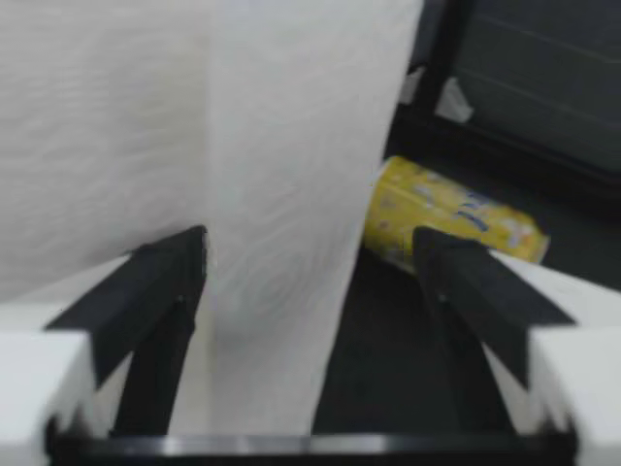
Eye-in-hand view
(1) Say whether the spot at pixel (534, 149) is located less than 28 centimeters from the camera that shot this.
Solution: No.
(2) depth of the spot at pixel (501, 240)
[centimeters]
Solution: Roughly 38.6 centimeters.
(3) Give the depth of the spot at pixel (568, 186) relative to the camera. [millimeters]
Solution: Roughly 522 millimeters.
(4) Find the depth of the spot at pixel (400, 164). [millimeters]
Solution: Roughly 430 millimeters.
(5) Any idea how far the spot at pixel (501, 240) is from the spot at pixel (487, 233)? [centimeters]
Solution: Roughly 0.9 centimeters.
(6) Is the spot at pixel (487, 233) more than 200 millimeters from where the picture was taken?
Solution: Yes.
